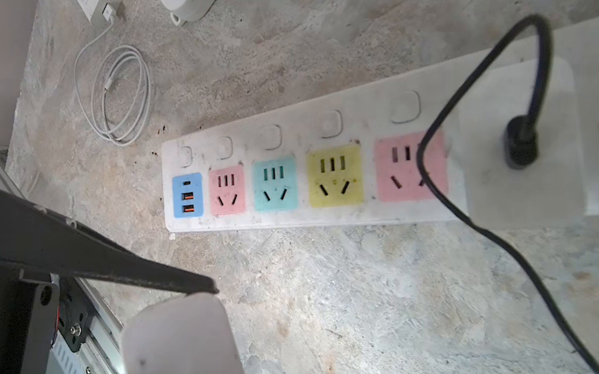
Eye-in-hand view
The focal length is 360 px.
So how far away from us is the point at (x=392, y=144) in this picture?
23 cm.
Estimate the distance that separates the point at (x=392, y=144) and the point at (x=105, y=40).
38 cm.
What distance is the point at (x=62, y=171) from the camera at?
46 cm.
Need to know the nearer one: the point at (x=486, y=323) or the point at (x=105, y=40).
The point at (x=486, y=323).
how far past the point at (x=46, y=231) is the point at (x=13, y=50), depth-wise
44 cm.
Please tell me the depth of the point at (x=53, y=33) as seen from the camera.
47 cm.
Roughly how far is the point at (x=13, y=50) from the point at (x=46, y=231) in the actual scene?
66 cm.
